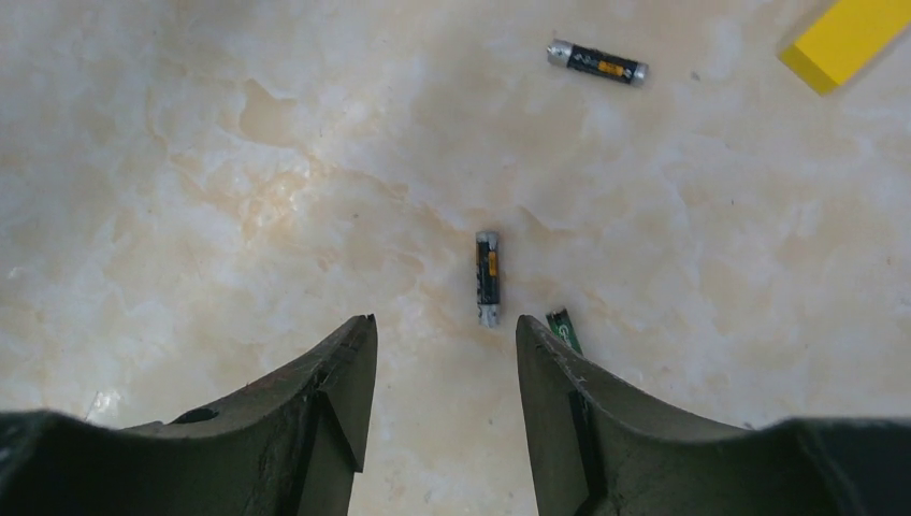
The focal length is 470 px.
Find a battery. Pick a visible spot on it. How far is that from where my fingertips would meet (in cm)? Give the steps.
Where the fingertips would meet: at (443, 325), depth ≈ 14.9 cm
Battery: at (593, 61), depth ≈ 19.7 cm
Forward = object depth − fingertip depth = 19.7 − 14.9 = 4.8 cm
Right of the fingertips ≈ 6.3 cm
Down from the fingertips ≈ -10.5 cm
Straight-line distance = √(forward² + right² + down²) = √(4.8² + 6.3² + (-10.5)²) = 13.2 cm
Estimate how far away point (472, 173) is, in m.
0.216
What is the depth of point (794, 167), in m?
0.194
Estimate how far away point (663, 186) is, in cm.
20.3
